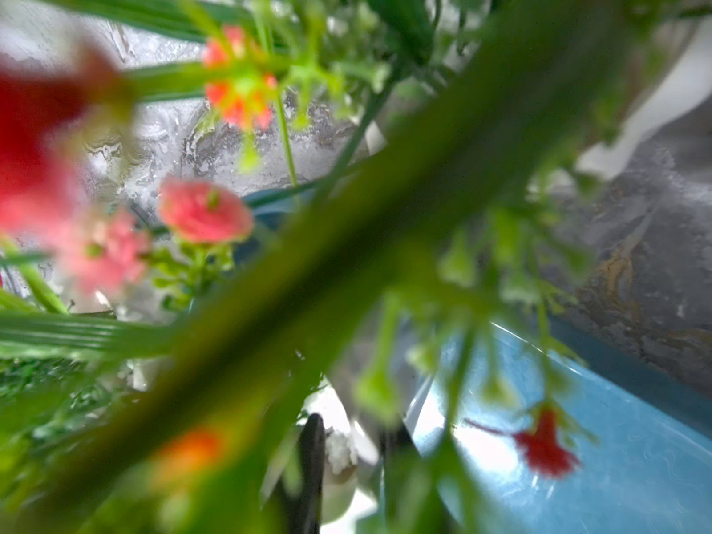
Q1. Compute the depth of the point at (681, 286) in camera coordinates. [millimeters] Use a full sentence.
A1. The point at (681, 286) sits 123 mm from the camera.

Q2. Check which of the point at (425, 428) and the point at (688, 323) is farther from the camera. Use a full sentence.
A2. Of the point at (425, 428) and the point at (688, 323), the more remote from the camera is the point at (425, 428).

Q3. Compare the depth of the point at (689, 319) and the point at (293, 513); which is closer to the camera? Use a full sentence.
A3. In this photo, of the point at (689, 319) and the point at (293, 513), the one closer to the camera is the point at (293, 513).

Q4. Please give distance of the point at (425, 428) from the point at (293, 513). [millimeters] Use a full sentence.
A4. The point at (293, 513) lies at a distance from the point at (425, 428) of about 126 mm.

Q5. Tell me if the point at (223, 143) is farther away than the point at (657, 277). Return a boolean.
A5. true

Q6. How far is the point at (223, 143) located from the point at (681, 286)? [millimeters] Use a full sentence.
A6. In the real scene, the point at (223, 143) and the point at (681, 286) are separated by 245 mm, point to point.

